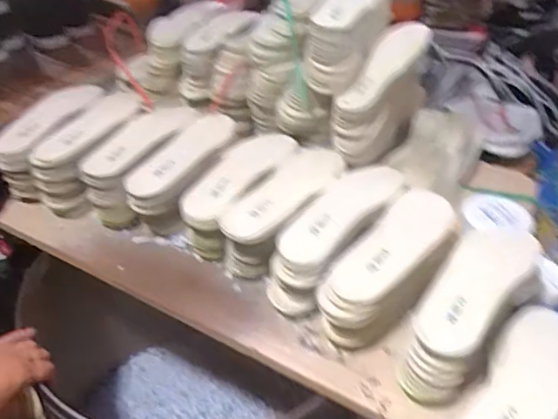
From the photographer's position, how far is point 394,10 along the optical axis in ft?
4.061

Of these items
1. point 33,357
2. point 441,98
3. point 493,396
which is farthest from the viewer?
point 441,98

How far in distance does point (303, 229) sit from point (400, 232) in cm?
12.7

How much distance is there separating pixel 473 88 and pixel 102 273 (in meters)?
0.785

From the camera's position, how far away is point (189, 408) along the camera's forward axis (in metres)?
1.042

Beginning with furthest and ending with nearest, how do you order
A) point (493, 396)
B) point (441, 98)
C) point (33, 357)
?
point (441, 98) > point (33, 357) > point (493, 396)

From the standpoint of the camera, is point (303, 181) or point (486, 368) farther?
point (303, 181)

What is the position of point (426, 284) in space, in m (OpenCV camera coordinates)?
(0.181, 0.092, 0.629)

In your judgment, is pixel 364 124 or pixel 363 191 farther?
pixel 364 124

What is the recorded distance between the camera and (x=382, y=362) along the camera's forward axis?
0.650 meters

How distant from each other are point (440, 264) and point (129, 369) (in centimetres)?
81.5

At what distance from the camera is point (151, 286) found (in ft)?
2.398

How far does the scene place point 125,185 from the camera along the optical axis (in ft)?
2.419

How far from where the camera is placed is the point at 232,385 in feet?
3.736

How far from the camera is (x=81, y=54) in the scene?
1.135 metres

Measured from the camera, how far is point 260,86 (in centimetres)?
86.9

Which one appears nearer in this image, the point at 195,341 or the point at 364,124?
the point at 364,124

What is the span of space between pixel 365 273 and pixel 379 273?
0.019 metres

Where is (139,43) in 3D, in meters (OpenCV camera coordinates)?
(-0.370, -0.442, 1.351)

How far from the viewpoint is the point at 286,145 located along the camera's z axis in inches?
32.84

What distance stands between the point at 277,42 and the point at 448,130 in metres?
0.343

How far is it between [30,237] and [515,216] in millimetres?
765

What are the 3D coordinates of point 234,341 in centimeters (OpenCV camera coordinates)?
(-5.9, 17.4, 67.2)
